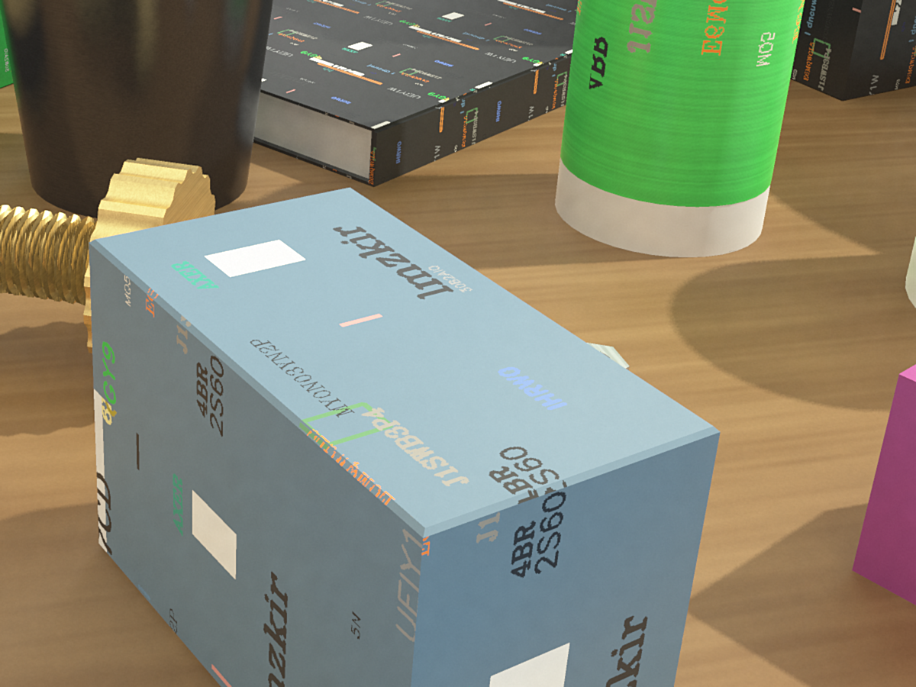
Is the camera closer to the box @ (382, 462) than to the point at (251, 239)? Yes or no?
yes
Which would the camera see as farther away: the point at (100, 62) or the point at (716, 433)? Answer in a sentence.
The point at (100, 62) lies farther out.
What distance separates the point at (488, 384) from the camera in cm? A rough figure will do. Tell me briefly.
Looks like 24cm.
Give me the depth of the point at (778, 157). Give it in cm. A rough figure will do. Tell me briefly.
Estimated at 51cm.
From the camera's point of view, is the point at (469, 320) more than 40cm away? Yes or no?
no
